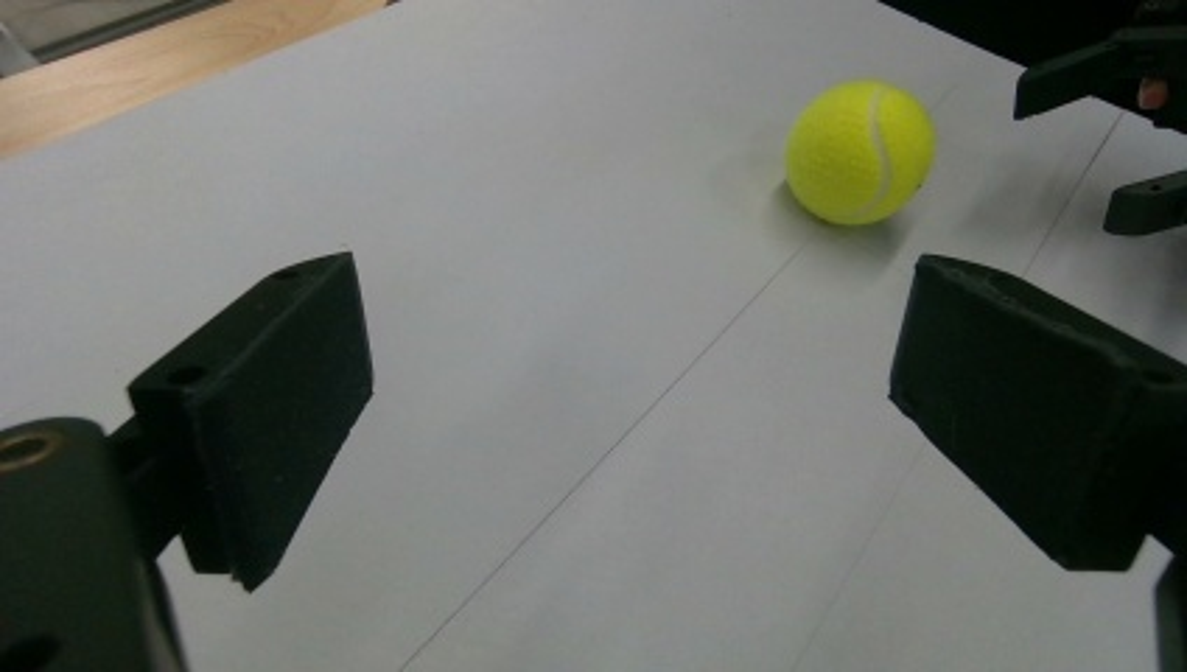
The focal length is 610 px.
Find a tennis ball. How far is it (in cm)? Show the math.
Location: (858, 152)
Endpoints: (859, 82), (859, 222)
Size in the image = 222 - 82 = 140 px
True size ≈ 6.3 cm
Depth = focal length * true size / size in the image = 610 * 6.3 / 140 = 27.4 cm
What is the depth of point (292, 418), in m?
0.077
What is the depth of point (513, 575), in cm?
20.0
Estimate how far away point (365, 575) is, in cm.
19.4
